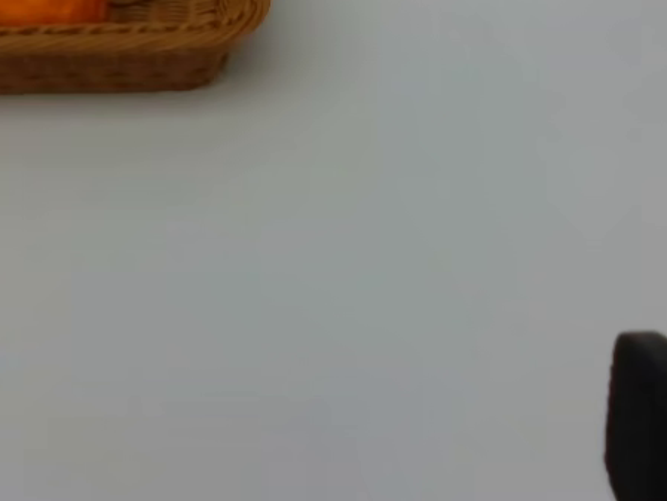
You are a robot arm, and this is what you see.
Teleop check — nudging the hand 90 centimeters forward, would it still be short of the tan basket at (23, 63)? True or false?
False.
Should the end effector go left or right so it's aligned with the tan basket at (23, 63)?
Left.
